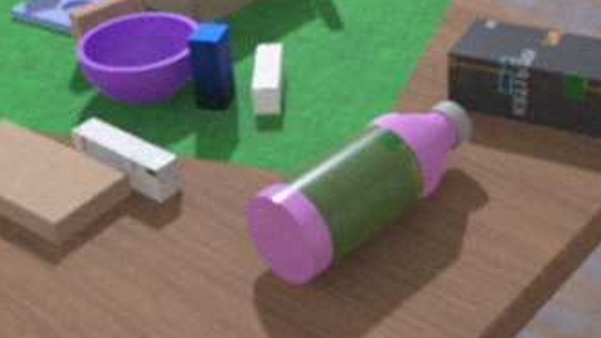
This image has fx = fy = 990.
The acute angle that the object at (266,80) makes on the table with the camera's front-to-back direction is 4°.
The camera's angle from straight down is 55°.
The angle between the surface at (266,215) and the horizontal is 90°.
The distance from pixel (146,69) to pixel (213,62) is 5 centimeters.
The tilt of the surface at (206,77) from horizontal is 90°.
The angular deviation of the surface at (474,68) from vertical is 1°.
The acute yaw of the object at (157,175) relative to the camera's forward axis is 47°.
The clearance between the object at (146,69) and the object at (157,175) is 4 centimeters.
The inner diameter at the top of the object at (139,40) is 9 centimeters.
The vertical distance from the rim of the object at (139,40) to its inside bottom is 4 centimeters.
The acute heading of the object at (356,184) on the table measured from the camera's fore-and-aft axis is 48°.
